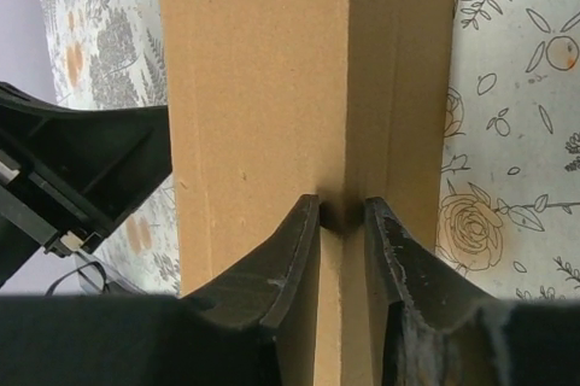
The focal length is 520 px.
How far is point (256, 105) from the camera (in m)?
0.155
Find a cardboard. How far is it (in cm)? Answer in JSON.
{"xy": [310, 46], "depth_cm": 13.7}
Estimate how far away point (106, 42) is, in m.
0.457
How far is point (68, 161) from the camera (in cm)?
26.7
